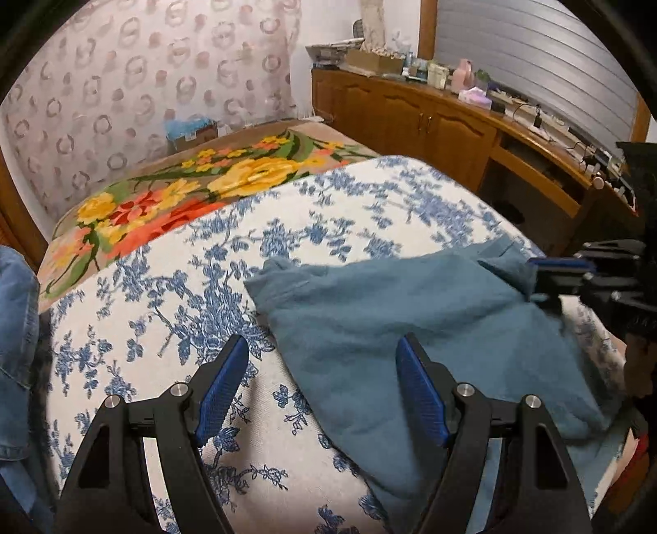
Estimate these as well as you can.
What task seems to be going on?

A blue-grey cloth item on a bed is being handled, perhaps to fold it.

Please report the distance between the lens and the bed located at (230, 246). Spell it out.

Twenty centimetres.

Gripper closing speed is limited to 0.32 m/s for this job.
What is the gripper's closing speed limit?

The closing speed limit is 0.32 m/s.

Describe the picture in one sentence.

Black gripper jaws with blue pads reach over a bed with a blue-and-white floral cover, where a blue-grey cloth item lies, with a wooden desk and a patterned curtain behind.

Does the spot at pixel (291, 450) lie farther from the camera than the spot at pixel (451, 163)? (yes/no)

No.

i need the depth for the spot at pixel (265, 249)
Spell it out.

Nineteen centimetres.

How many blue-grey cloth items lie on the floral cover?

Just one.

